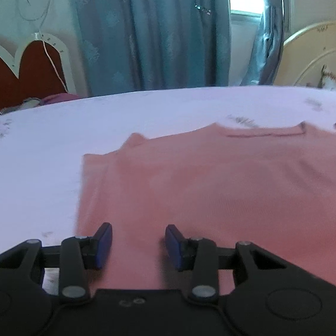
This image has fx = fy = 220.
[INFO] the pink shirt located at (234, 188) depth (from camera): 8.8 in
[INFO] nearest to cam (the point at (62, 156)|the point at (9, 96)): the point at (62, 156)
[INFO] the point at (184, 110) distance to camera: 15.3 in
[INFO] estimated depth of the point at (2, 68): 41.3 in
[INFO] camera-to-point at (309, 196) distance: 8.2 in
